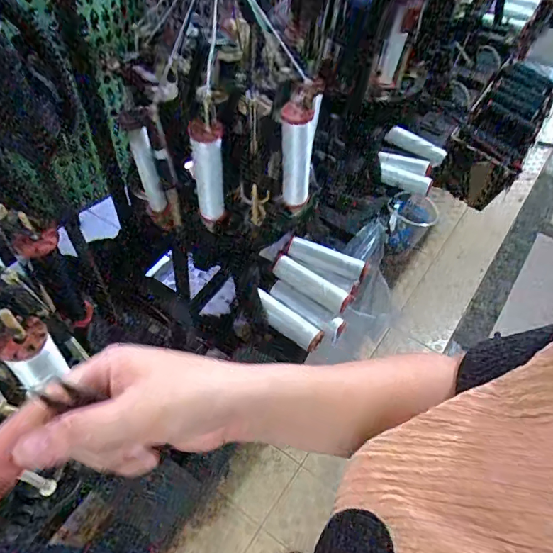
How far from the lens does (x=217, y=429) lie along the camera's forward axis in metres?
0.266

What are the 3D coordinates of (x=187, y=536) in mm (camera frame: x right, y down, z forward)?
(-236, 689, 1179)

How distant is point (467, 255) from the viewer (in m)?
1.624

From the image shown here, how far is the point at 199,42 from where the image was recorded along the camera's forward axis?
23.61 inches

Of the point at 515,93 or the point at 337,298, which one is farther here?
the point at 515,93

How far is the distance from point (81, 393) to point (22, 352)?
0.488 feet

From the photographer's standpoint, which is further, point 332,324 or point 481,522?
point 332,324

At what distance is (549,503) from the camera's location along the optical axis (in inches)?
7.40

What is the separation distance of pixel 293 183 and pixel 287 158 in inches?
1.75

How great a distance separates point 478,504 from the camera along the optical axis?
0.678 feet

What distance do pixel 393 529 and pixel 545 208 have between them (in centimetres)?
174.0

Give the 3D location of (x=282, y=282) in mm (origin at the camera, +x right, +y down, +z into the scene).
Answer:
(11, 11, 807)

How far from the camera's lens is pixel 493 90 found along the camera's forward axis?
1097 millimetres

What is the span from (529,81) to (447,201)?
470 millimetres

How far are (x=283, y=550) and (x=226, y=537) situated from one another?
15.6 centimetres

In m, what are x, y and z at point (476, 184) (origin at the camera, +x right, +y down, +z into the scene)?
(0.490, -0.225, 1.092)

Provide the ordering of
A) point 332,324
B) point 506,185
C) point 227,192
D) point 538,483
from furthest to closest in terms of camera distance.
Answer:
point 506,185
point 332,324
point 227,192
point 538,483

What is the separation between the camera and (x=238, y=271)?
0.716 meters

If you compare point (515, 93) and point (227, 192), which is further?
point (515, 93)

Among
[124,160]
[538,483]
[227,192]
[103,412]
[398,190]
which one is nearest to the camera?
[538,483]

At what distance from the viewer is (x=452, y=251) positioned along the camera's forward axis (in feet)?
5.295

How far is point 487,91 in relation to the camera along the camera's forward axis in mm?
1103

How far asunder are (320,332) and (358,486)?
51.5 centimetres
